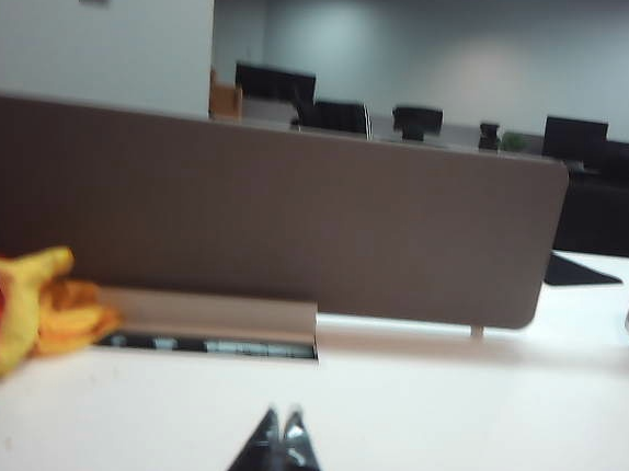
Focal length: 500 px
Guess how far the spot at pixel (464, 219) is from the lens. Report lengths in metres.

0.874

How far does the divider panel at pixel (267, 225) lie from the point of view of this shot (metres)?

0.850

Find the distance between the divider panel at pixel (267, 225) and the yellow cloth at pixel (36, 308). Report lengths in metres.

0.360

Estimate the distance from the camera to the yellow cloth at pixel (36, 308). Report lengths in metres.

0.727

